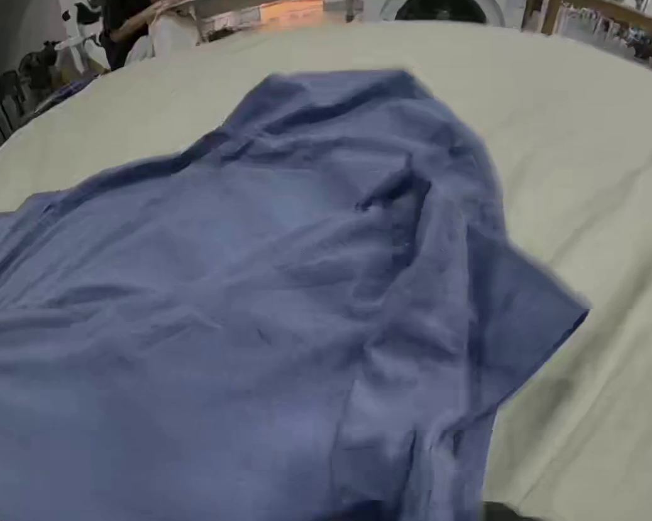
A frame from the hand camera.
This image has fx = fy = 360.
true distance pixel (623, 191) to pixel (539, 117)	12.8 cm
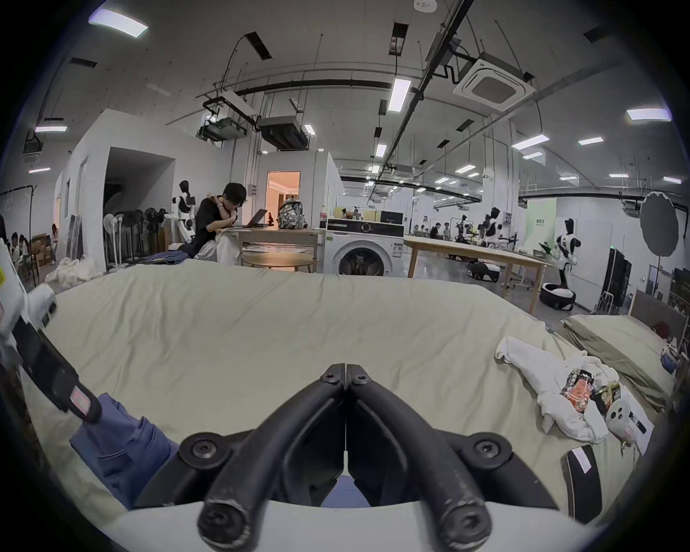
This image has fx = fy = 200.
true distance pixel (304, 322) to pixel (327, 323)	5.9 cm
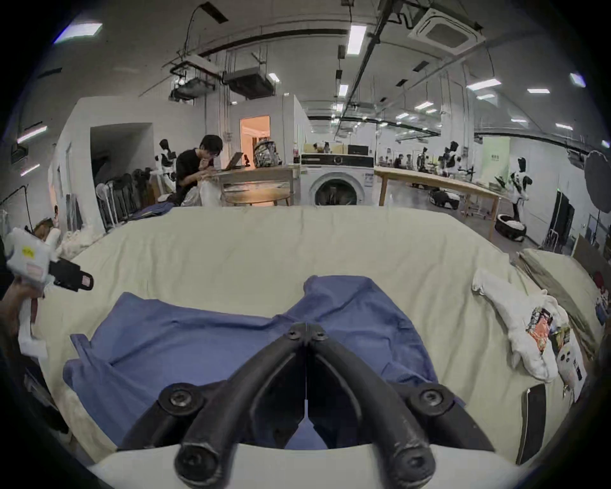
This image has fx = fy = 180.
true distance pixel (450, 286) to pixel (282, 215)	66.9 cm
